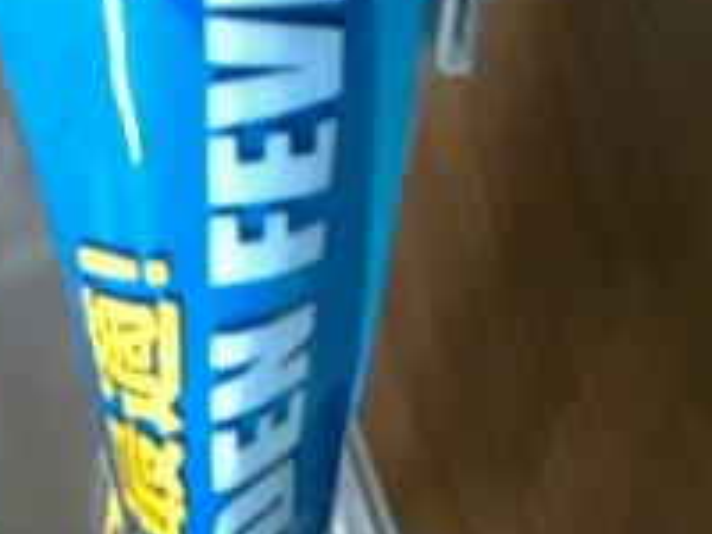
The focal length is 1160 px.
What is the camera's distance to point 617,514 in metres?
0.381

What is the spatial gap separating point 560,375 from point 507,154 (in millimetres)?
72

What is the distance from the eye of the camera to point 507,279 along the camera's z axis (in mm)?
353

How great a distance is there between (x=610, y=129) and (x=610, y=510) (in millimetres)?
122

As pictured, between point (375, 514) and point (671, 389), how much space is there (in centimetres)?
10.0

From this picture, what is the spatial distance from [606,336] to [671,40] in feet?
0.296

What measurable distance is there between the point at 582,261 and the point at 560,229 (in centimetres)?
1.2

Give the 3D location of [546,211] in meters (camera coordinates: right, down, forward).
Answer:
(0.055, -0.017, 0.351)

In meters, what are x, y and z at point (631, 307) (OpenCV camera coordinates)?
(0.083, 0.012, 0.365)

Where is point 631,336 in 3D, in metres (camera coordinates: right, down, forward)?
(0.083, 0.021, 0.367)

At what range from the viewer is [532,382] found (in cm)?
36.3

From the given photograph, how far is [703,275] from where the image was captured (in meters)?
0.368

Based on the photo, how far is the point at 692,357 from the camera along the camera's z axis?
374 millimetres

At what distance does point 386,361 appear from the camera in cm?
35.1

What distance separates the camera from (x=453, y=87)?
1.098 feet

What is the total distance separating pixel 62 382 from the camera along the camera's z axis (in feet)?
1.079

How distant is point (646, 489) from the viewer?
382 millimetres
